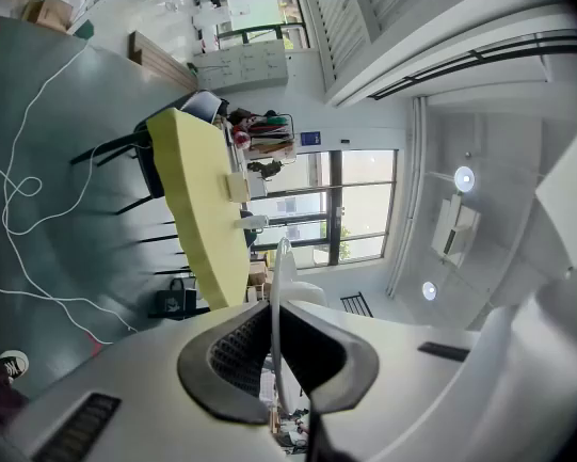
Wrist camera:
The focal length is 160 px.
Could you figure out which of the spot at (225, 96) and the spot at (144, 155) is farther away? spot at (225, 96)
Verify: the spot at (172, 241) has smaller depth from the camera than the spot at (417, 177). Yes.
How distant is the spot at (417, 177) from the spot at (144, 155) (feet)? 17.1
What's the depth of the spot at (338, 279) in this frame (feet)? 17.2
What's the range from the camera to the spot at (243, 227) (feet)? 3.8
